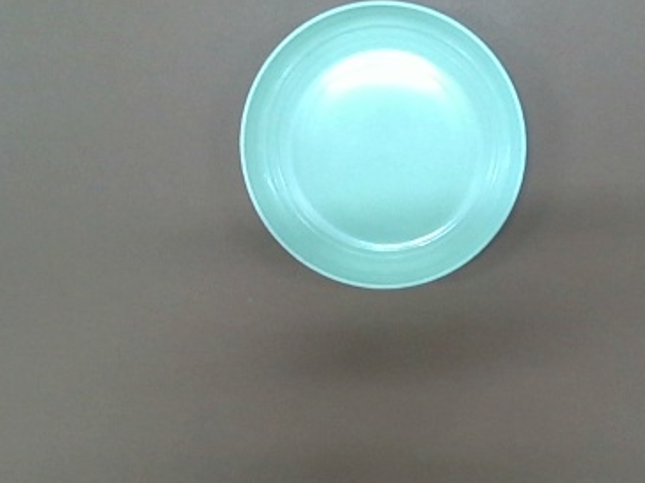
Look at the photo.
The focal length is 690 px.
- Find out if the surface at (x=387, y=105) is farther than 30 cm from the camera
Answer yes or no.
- yes
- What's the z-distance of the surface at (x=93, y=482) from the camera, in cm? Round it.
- Somewhere near 59 cm.
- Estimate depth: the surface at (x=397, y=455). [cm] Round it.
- 55 cm, roughly.
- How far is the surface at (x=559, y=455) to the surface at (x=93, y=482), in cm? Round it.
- I'd say 39 cm.
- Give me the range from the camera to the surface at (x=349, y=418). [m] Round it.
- Around 0.55 m.
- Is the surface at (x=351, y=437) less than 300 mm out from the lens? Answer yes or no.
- no
